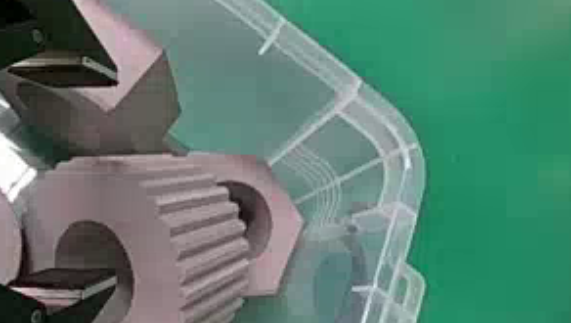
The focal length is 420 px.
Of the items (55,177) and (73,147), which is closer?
(55,177)

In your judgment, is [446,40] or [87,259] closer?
[87,259]

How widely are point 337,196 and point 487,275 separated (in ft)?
0.820

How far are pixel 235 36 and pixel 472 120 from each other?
1.203 feet

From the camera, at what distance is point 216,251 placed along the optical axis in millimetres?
185

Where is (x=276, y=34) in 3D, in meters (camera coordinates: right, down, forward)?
(-0.004, -0.060, 0.203)

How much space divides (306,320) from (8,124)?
21.4 cm

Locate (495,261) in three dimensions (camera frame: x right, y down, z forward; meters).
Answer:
(0.217, 0.103, 0.424)

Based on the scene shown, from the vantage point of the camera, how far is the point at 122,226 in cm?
17.6

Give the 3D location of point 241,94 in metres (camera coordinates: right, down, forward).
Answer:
(-0.025, -0.038, 0.244)

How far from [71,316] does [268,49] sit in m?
0.142

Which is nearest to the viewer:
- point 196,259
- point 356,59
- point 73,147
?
point 196,259

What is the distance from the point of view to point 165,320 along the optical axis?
6.68 inches

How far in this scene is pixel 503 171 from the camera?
0.481 meters

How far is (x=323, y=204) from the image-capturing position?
0.875 feet

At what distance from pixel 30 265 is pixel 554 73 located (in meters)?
0.682

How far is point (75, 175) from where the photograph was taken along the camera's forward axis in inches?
7.33

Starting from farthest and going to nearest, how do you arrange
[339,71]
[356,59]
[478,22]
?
[478,22] → [356,59] → [339,71]

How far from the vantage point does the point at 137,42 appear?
0.714 ft

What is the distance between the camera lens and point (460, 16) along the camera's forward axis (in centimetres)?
54.9

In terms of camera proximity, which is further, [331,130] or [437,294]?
[437,294]

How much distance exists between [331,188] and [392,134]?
64mm

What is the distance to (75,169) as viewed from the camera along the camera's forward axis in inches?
7.33
